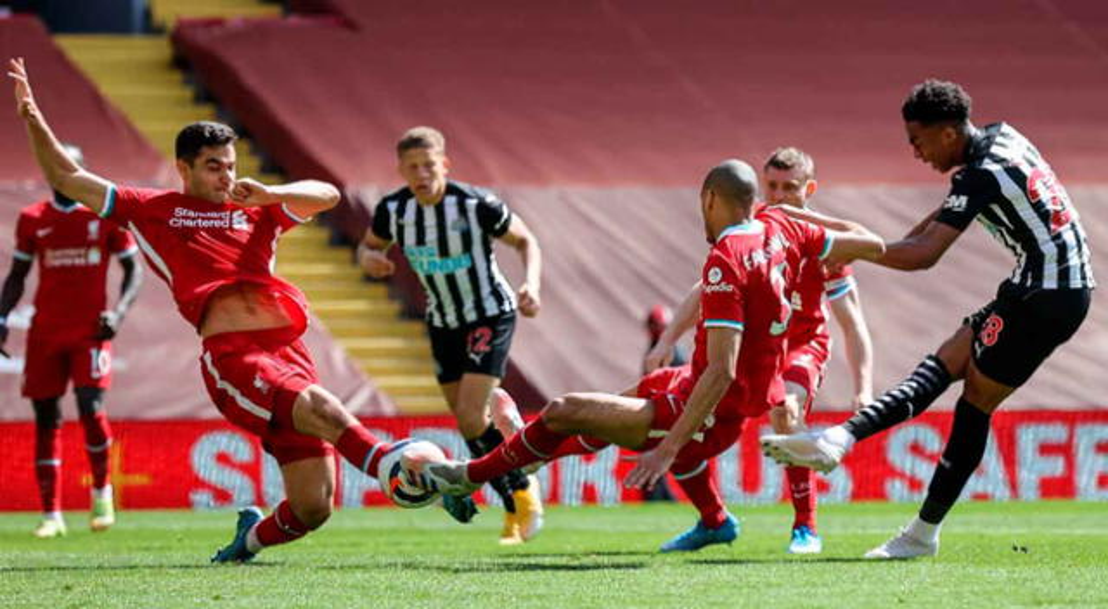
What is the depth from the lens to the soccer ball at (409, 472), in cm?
1580.5
